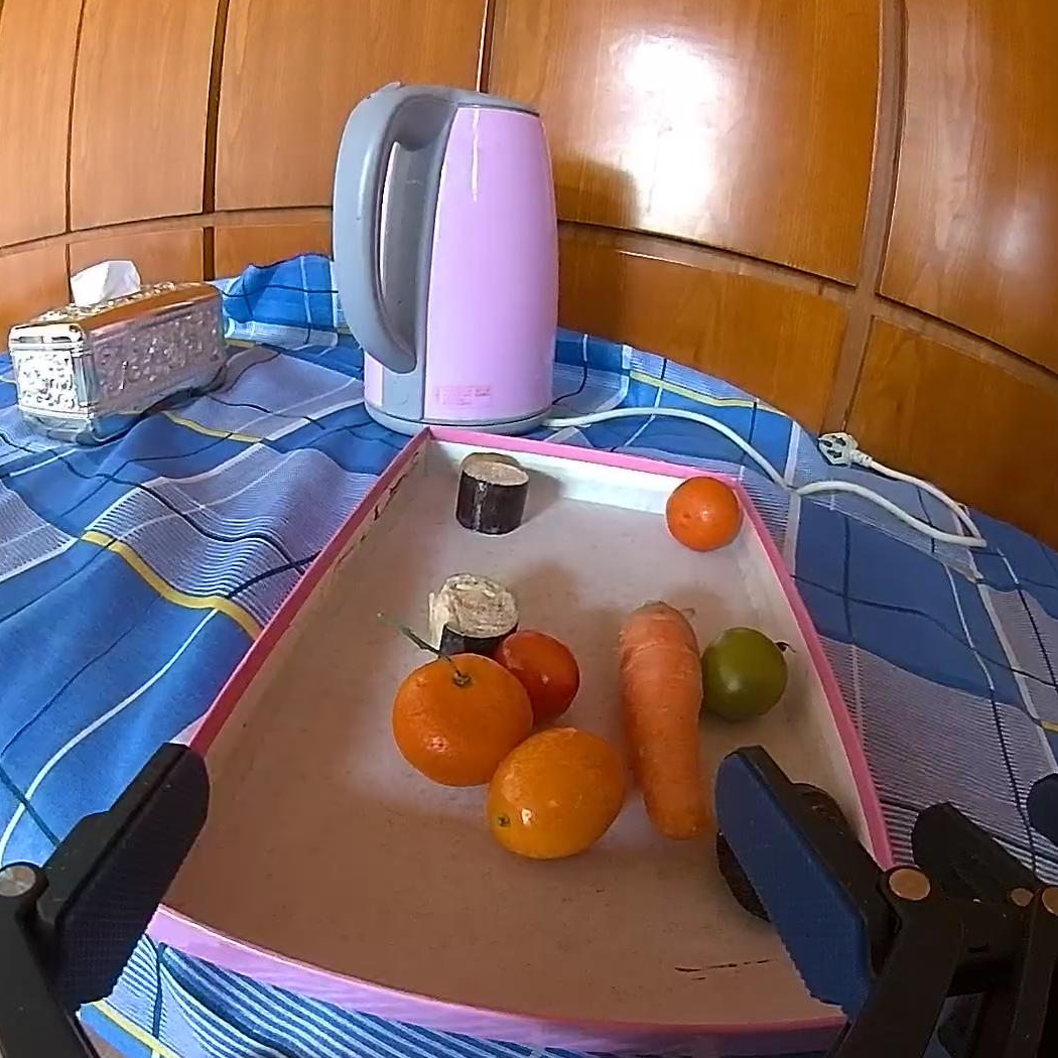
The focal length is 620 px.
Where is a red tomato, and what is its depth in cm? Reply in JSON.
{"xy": [546, 667], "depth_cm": 19.4}
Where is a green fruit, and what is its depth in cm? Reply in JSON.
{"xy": [743, 667], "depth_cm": 19.5}
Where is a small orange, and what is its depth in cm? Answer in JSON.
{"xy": [557, 790], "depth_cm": 14.7}
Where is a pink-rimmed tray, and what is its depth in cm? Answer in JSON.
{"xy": [362, 886], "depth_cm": 14.4}
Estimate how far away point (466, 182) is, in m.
0.334
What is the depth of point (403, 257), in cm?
35.5
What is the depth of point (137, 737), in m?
0.177
